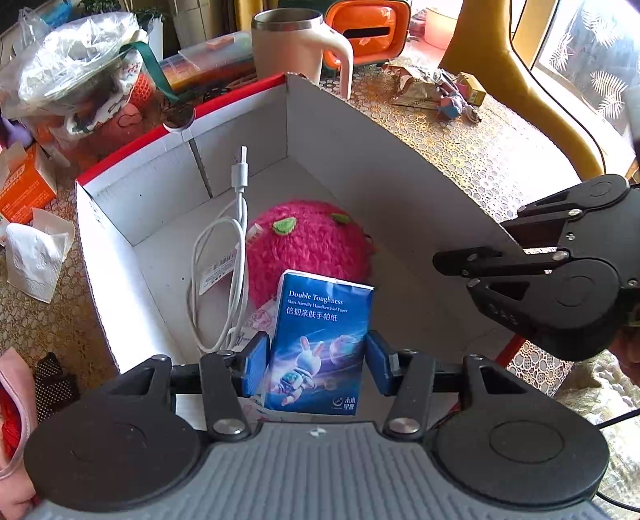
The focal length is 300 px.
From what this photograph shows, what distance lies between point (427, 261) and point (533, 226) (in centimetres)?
9.8

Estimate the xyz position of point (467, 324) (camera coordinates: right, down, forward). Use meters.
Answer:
(0.126, 0.049, 0.227)

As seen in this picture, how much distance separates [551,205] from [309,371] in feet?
0.561

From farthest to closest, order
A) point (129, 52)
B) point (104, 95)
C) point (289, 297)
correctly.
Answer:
point (104, 95) > point (129, 52) > point (289, 297)

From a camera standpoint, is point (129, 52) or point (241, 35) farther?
point (241, 35)

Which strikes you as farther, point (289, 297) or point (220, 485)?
point (289, 297)

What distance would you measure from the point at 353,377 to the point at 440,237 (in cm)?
12.2

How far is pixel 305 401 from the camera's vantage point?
0.447 feet

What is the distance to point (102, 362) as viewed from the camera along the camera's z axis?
0.214 metres

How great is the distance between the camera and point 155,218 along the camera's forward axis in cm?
26.0

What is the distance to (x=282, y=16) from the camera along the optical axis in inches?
11.35

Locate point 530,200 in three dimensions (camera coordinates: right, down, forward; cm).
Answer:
(28.7, -9.0, 32.2)

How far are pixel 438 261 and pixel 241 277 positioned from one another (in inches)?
5.38

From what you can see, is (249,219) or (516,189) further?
(516,189)

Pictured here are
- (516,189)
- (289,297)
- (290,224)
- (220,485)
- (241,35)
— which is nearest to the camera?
(220,485)

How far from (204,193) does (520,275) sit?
0.276m

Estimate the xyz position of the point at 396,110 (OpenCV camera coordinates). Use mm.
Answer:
(117, -229, 387)

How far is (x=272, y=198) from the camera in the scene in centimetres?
29.5

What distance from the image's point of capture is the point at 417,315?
243mm

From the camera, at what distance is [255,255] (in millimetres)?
189

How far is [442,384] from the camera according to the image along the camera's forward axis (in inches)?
3.47

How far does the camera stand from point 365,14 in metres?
0.333
